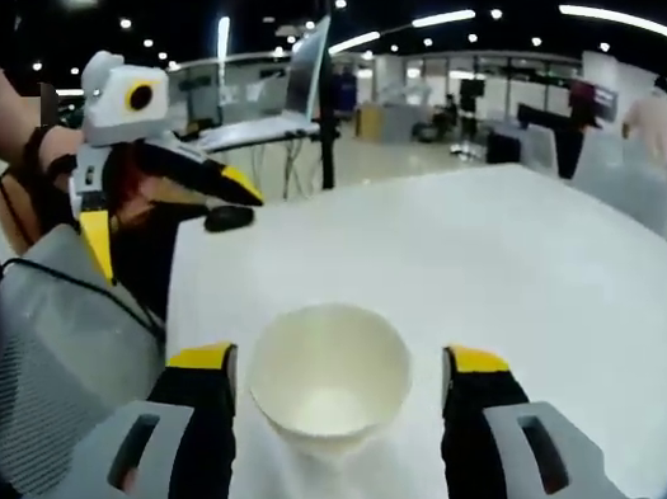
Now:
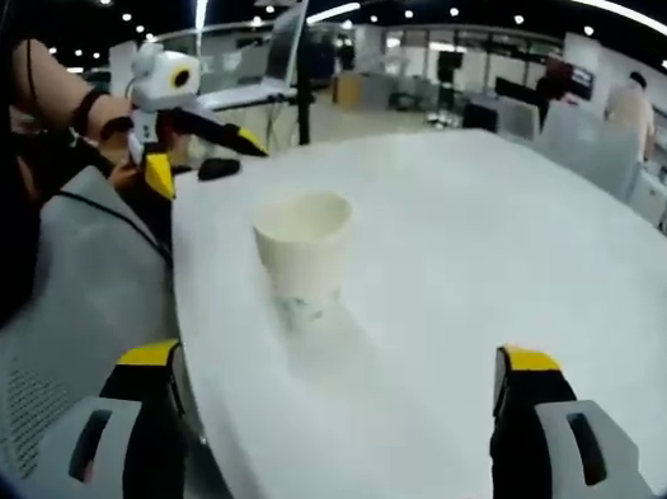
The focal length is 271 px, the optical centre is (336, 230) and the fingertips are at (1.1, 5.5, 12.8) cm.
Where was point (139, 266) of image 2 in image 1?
[123, 345]
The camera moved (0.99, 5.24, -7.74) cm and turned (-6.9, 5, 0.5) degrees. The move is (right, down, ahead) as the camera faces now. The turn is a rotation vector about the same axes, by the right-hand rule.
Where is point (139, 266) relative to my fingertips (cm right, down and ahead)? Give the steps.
Same point in image 1: (123, 345)
Lens distortion: too large to triangulate
Depth ~ 25.0 cm
Right of the camera ~ -22.8 cm
Down from the camera ~ 4.1 cm
Offset = (right, down, depth) - fingertips = (-22.8, 4.1, 25.0) - (1.1, 5.5, 12.8) = (-23.9, -1.4, 12.2) cm
Between the fingers? no
